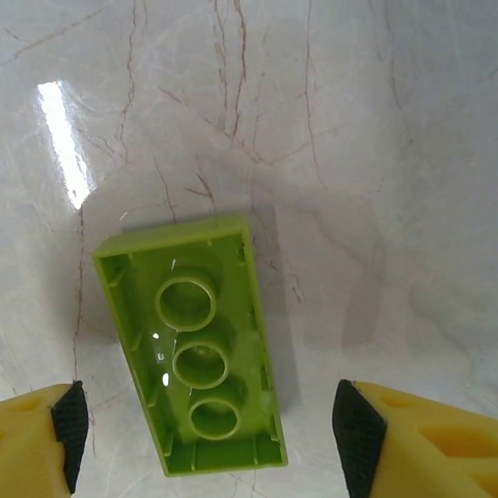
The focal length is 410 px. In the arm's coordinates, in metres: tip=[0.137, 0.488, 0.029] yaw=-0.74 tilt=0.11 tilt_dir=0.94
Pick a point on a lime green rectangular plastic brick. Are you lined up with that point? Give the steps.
Lime green rectangular plastic brick: at (181, 287)
Where the gripper would land: (209, 396)
Error right in the image ≈ -0.006 m
Error up in the image ≈ 0.027 m
Image right, in the arm's axes = (cos(yaw), sin(yaw)) = (cos(-0.74), sin(-0.74)) = (0.738, -0.674)
Image up, in the arm's axes = (-sin(yaw), cos(yaw)) = (0.674, 0.738)
Move = error right × image right + error up × image up = -0.006 × (0.738, -0.674) + 0.027 × (0.674, 0.738) = (0.014, 0.024) m
Goal = tip + move = (0.137, 0.488) + (0.014, 0.024) = (0.151, 0.512) m
Distance to move = √(0.014² + 0.024²) = 0.028 m
Lined up (within 0.02 m)? 0.028 ≥ 0.02, so no
